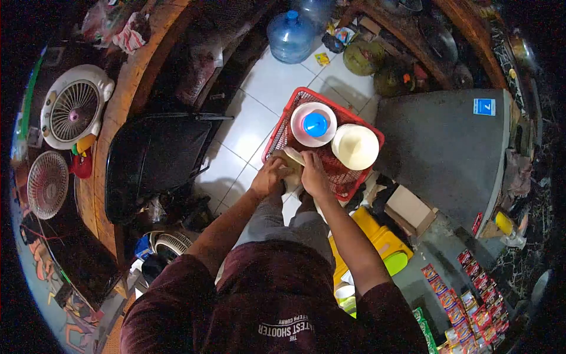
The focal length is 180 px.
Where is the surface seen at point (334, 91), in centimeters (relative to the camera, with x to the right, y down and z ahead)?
(33.5, -65.1, 115.6)

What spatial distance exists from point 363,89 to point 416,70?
1.424ft

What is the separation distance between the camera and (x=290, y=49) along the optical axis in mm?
866

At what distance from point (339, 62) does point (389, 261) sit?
1.456 meters

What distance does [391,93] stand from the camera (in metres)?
0.996

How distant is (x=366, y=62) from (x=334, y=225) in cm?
107.8

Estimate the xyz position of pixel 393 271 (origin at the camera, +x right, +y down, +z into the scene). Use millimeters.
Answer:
(798, 670, 1077)

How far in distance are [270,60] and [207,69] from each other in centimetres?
59.8

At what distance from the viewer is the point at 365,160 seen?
0.571 m

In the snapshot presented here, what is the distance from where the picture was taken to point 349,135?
1.832 ft

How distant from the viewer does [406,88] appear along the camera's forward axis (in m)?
0.907

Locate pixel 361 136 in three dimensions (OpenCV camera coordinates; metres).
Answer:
(0.247, -0.153, 0.557)

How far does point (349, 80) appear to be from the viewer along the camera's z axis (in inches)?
43.30

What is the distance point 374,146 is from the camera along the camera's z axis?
556 mm

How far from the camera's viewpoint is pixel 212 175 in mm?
1356

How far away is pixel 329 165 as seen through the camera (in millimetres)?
780
